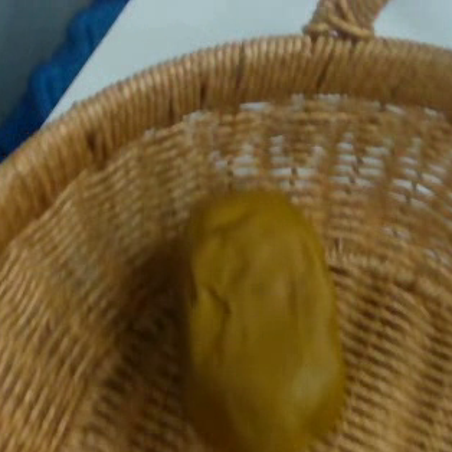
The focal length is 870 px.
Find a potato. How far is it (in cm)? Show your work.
Position in the image: (261, 328)
Endpoints: (185, 330), (340, 327)
Size in pixels = sqrt((340 - 185)**2 + (330 - 327)**2) = 155 px
Physical size ~ 4.8 cm
Depth = focal length * physical size / size in pixels = 870 * 4.8 / 155 = 26.9 cm
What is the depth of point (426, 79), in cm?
28.5
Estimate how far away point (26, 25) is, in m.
0.672
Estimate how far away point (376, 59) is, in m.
0.282
